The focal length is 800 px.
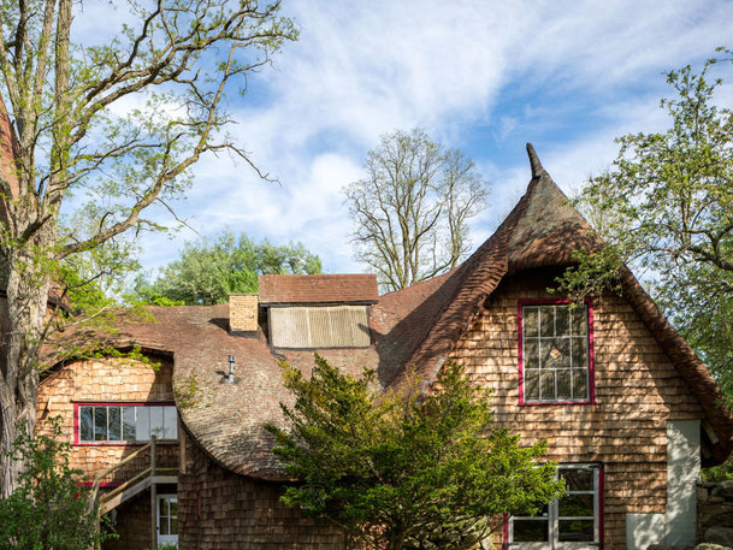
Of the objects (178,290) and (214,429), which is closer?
(214,429)

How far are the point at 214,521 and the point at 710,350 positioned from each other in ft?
39.3

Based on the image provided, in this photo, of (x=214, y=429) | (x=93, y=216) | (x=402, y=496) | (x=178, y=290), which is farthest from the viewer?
(x=178, y=290)

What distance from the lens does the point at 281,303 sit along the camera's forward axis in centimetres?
2152

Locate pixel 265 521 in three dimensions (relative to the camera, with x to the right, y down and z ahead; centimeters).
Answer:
(-191, 464, 1486)

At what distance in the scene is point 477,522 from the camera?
14.6m

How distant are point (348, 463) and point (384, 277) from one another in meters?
23.7

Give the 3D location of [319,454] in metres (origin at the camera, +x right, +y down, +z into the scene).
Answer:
(-0.79, 3.00, 13.32)

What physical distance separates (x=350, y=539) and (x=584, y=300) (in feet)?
22.3

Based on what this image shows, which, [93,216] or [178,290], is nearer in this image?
[93,216]

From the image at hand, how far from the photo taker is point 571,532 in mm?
16279

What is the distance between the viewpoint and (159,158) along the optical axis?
1904 centimetres

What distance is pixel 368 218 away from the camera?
3644cm

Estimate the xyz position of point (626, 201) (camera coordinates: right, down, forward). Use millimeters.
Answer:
(4506, -1279, 14383)

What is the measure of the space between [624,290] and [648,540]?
492 cm

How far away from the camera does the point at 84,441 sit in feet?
64.9

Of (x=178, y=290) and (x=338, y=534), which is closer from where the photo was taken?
(x=338, y=534)

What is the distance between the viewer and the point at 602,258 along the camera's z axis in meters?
14.2

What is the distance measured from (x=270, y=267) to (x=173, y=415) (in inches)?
805

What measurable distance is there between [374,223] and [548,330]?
19.9 m

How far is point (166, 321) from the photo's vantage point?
21.4 m

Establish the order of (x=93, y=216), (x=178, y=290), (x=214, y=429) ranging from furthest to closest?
1. (x=178, y=290)
2. (x=93, y=216)
3. (x=214, y=429)

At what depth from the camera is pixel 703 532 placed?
16.1 metres
